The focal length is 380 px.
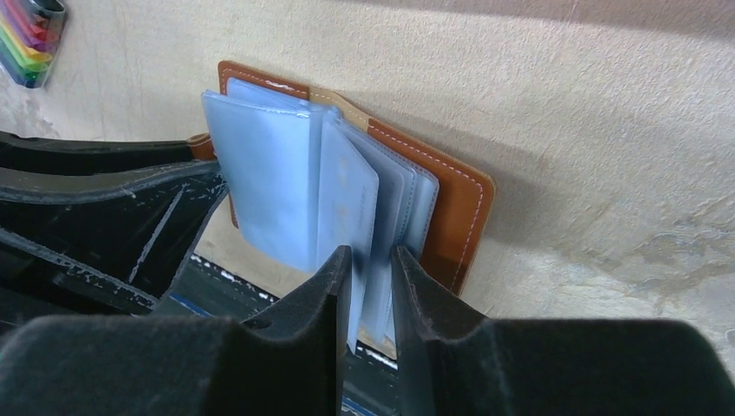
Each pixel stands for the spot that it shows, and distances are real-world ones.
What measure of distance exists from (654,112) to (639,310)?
0.247 feet

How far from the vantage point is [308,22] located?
15.8 cm

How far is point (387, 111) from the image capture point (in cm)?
15.8

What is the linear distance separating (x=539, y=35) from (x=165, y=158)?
0.586ft

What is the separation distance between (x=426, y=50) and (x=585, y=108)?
5.9 centimetres

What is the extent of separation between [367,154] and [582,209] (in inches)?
3.20

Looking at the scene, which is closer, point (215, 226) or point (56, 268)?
point (56, 268)

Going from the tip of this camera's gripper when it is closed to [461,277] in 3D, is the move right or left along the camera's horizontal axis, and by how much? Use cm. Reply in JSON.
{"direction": "right", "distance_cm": 3.9}

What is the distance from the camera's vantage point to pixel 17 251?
12.4 cm

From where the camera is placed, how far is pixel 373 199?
0.442 ft

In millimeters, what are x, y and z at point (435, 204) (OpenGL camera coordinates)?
(23, 4, -141)

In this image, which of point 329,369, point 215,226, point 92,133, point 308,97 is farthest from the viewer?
point 92,133

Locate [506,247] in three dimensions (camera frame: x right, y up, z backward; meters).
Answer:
(0.056, -0.014, -0.159)

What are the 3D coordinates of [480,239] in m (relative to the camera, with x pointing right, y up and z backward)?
(0.046, -0.011, -0.163)

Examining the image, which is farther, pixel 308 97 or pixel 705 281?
pixel 308 97

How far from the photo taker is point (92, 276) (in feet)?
0.474

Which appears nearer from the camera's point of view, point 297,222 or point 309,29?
point 309,29

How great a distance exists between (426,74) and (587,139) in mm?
61

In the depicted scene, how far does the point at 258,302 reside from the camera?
0.910 feet

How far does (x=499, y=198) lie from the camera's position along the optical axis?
0.150m

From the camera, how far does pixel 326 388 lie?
0.084 metres

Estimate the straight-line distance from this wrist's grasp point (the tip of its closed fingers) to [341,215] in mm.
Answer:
22

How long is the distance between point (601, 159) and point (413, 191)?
6.5 cm

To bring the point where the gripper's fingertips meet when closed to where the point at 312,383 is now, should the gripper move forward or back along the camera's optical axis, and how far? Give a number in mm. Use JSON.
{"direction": "back", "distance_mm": 84}

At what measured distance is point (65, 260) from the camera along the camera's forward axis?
0.134 metres

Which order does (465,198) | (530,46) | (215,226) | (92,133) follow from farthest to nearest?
(92,133) → (215,226) → (465,198) → (530,46)

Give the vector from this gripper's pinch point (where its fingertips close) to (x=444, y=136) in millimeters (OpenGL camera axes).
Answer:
(29, 46, -1)
